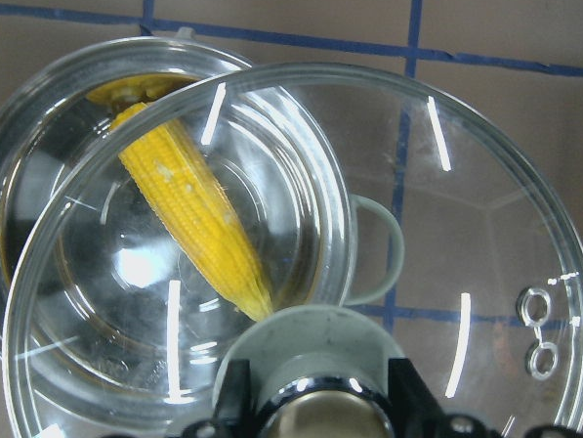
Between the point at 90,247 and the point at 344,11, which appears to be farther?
the point at 344,11

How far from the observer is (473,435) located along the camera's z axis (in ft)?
0.350

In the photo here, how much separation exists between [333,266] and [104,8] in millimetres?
310

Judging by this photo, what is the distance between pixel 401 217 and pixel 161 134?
0.227 metres

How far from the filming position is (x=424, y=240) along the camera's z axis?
0.424 m

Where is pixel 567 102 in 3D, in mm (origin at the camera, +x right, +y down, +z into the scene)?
(259, -110, 428)

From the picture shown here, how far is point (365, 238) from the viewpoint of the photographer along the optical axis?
0.419 m

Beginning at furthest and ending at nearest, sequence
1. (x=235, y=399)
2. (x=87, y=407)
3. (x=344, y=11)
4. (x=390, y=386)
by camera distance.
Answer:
(x=344, y=11) → (x=87, y=407) → (x=390, y=386) → (x=235, y=399)

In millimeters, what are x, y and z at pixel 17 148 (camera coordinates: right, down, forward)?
(-170, -44, 279)

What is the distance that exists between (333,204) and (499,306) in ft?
0.741

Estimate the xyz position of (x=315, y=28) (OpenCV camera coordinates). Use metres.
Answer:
(0.022, -0.172, 0.412)

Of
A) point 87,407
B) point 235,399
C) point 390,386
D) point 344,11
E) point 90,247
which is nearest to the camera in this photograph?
point 235,399

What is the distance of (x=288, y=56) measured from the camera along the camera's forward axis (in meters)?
0.411

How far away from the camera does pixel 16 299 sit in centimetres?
18.0

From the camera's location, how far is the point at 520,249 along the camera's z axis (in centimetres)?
39.4

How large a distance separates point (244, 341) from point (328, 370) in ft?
0.109

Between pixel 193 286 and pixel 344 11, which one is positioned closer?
pixel 193 286

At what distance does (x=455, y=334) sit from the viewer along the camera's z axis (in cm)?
41.7

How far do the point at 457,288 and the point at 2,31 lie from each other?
0.471m

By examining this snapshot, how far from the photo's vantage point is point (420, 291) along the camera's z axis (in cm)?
42.4

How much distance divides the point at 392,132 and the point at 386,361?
0.964ft

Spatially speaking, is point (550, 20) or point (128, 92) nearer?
point (128, 92)

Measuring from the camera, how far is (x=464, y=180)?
401 millimetres
